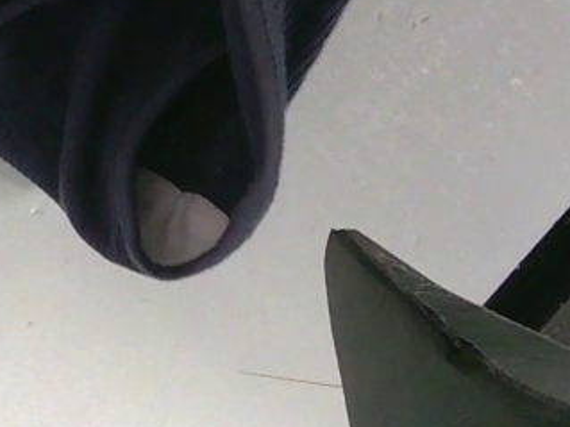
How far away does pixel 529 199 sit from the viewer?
0.996 ft

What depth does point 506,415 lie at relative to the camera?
78 mm

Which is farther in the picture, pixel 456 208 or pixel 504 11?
pixel 456 208

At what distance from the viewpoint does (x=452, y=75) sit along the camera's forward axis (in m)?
0.259

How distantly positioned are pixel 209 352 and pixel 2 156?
10.5 centimetres

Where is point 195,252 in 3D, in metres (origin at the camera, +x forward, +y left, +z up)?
(0.192, 0.023, -0.010)

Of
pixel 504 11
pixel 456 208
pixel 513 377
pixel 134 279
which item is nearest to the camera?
pixel 513 377

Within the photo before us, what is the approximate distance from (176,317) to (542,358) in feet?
0.549

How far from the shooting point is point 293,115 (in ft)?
0.772

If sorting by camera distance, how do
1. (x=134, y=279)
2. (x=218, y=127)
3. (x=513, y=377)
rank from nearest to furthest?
(x=513, y=377) < (x=218, y=127) < (x=134, y=279)

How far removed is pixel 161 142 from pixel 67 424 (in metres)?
0.109

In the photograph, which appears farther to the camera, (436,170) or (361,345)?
(436,170)

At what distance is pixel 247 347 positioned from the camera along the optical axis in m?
0.267

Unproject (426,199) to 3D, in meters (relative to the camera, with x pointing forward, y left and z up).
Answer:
(0.278, -0.047, 0.006)

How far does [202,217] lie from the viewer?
7.47 inches

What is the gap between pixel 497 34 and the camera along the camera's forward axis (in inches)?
10.29

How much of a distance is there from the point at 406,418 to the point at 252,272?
0.151m

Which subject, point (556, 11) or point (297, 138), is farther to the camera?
point (556, 11)

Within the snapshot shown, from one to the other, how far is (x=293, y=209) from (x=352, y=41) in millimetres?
56

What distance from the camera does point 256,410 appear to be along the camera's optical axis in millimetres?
282

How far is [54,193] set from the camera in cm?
19.6

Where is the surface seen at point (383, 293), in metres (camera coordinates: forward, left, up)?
(0.115, -0.013, -0.011)
